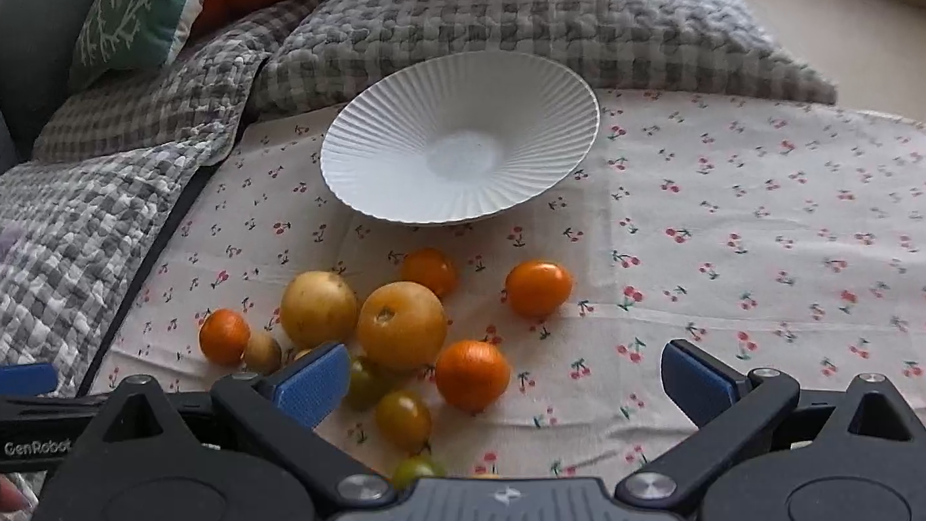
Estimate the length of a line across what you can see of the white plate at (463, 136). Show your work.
Actual size ≈ 20.9 cm
Edges: (322, 172), (597, 103)
Size in pixels = sqrt((597 - 322)^2 + (172 - 103)^2) = 284 px
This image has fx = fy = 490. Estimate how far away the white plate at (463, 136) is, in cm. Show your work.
Depth = focal length * actual size / size in pixels = 490 * 20.9 / 284 = 36.1 cm
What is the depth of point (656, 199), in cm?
33.7
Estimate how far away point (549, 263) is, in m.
0.281
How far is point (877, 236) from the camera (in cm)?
29.0
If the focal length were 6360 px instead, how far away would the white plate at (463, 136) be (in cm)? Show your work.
Depth = focal length * actual size / size in pixels = 6360 * 20.9 / 284 = 468.0 cm
